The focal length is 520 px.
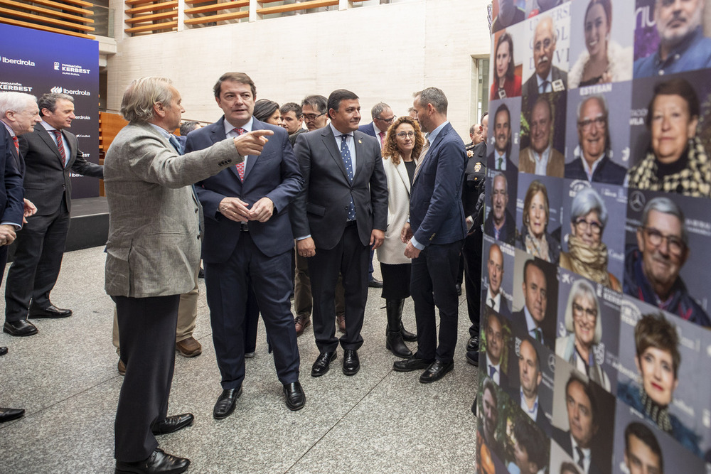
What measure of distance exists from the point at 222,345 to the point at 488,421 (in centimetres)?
158

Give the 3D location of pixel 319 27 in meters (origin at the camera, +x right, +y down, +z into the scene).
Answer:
(-0.68, -3.96, 9.85)

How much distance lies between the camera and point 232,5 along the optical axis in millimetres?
10898

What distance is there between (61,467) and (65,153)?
9.10 feet

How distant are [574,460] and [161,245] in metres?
1.50

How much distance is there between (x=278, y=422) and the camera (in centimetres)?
238

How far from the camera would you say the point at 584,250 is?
95 centimetres

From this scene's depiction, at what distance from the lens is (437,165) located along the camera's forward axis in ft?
8.70

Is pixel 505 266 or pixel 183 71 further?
pixel 183 71

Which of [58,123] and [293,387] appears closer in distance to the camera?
[293,387]

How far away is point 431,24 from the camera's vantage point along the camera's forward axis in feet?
28.8

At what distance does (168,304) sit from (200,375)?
1060 mm

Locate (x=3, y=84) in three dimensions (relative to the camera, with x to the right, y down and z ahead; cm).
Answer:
(-510, -221, 758)

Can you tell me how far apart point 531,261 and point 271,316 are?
1662 millimetres

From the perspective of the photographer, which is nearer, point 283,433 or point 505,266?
point 505,266

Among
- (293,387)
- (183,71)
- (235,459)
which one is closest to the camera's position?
(235,459)

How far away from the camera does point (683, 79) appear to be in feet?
2.42

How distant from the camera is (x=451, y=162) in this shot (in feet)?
8.57

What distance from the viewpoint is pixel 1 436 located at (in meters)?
2.23

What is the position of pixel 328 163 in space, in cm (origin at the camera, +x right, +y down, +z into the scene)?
(-15, -41, 288)

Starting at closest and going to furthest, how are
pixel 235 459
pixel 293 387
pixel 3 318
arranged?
pixel 235 459 → pixel 293 387 → pixel 3 318

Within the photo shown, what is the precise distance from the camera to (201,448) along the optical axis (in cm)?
218

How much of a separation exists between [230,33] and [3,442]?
33.1 ft
